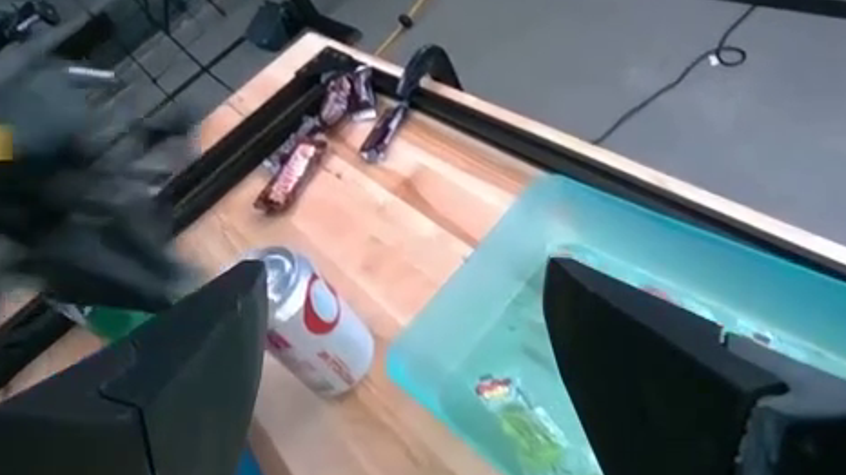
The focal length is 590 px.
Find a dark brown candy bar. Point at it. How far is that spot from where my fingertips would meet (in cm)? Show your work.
Where the fingertips would meet: at (415, 284), depth: about 10.9 cm
Dark brown candy bar: at (276, 198), depth: about 63.7 cm
Ahead = object depth - fingertip depth = 63.7 - 10.9 = 52.8 cm
Right of the fingertips: about -9.8 cm
Down from the fingertips: about -0.3 cm
Distance = sqrt(ahead^2 + right^2 + down^2) = sqrt(52.8^2 + (-9.8)^2 + (-0.3)^2) = 53.7 cm
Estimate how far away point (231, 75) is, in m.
2.99
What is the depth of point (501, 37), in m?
2.21
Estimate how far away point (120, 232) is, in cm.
29.2
